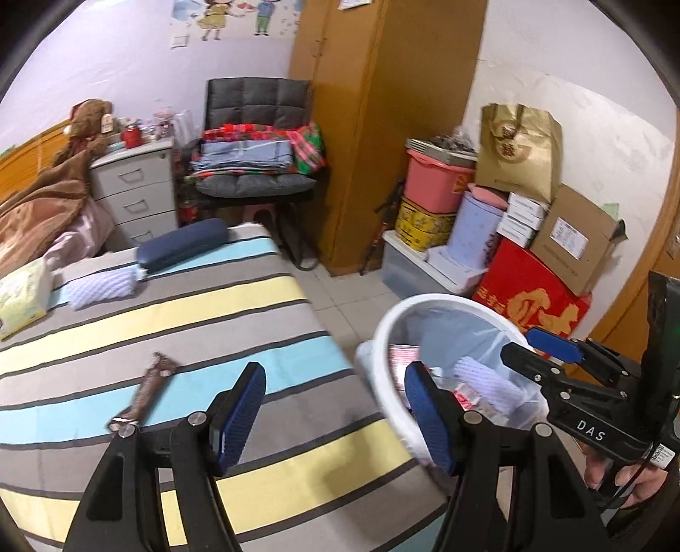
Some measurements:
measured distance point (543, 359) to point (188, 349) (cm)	29
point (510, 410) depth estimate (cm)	27
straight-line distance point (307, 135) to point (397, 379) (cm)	95
